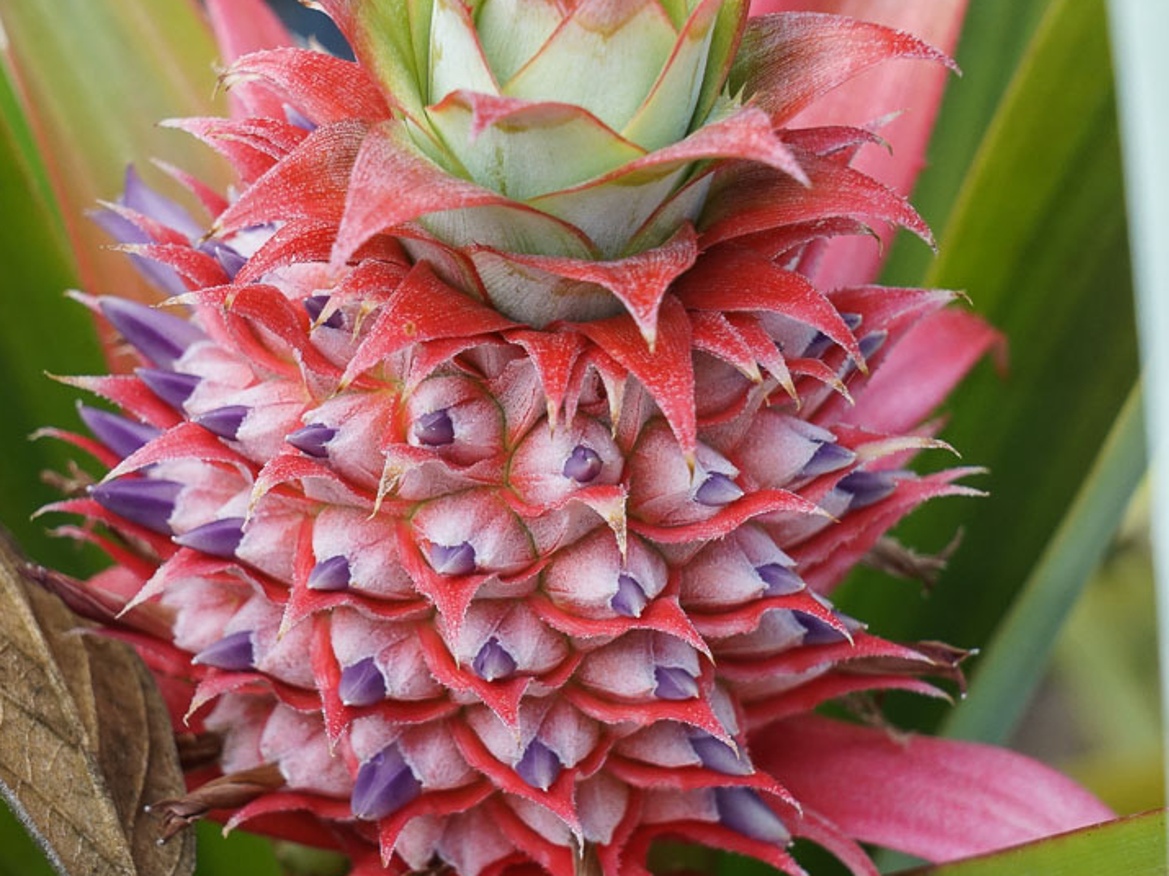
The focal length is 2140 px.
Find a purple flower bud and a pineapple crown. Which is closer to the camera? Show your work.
Purple flower bud: pixel (151, 329), depth ≈ 21.2 cm
Pineapple crown: pixel (553, 49), depth ≈ 17.3 cm
Comparison: 17.3 < 21.2
Closer to the camera: pineapple crown
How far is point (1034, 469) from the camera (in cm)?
25.1
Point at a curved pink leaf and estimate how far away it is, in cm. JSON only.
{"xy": [921, 788], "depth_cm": 21.3}
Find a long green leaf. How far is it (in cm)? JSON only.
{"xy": [1043, 317], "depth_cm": 24.5}
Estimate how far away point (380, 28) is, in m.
0.18
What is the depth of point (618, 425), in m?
0.19
